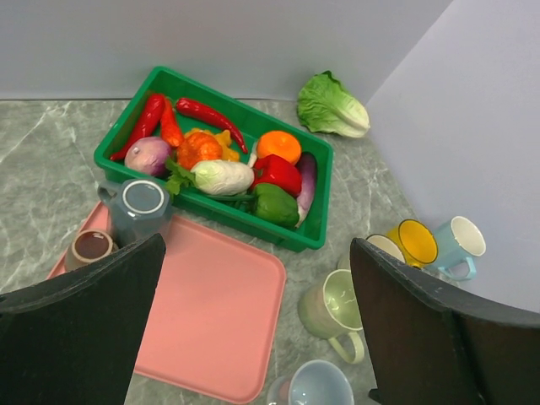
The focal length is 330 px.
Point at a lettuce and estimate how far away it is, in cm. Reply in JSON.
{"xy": [333, 105], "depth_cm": 72.4}
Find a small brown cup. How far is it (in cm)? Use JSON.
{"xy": [91, 246], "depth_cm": 37.0}
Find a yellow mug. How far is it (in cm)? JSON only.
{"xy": [412, 243], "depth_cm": 59.2}
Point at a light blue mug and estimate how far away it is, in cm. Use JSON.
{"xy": [460, 240], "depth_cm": 63.5}
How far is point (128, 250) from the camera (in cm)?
12.1
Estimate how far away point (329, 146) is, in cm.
66.7
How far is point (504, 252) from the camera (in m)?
0.663
